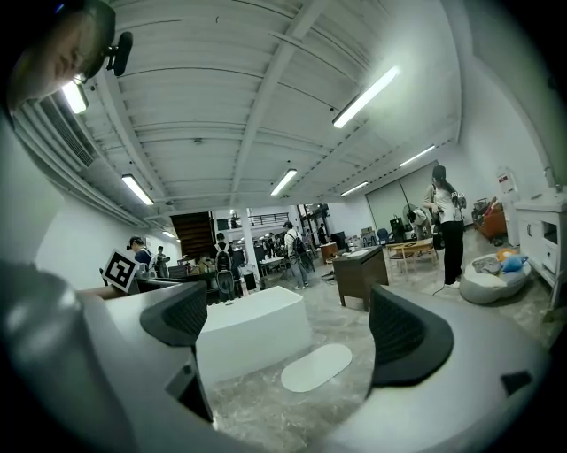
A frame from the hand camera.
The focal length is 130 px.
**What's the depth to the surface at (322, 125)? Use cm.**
190.9 centimetres.

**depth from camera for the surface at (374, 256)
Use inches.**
67.5 inches.

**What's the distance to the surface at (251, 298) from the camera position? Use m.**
1.527 metres.

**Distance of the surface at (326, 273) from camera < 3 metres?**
No.

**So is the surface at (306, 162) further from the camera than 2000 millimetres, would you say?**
Yes.

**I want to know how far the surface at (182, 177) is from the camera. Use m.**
2.289 metres.

